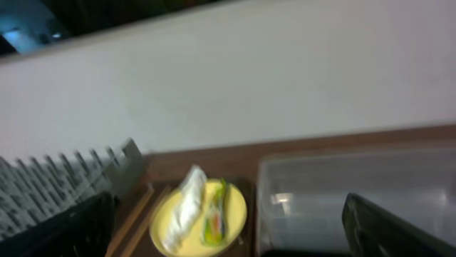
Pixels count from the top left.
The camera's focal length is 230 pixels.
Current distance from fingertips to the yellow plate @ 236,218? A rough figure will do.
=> ~354 millimeters
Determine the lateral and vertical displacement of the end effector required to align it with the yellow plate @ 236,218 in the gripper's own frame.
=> right by 19 millimeters / down by 255 millimeters
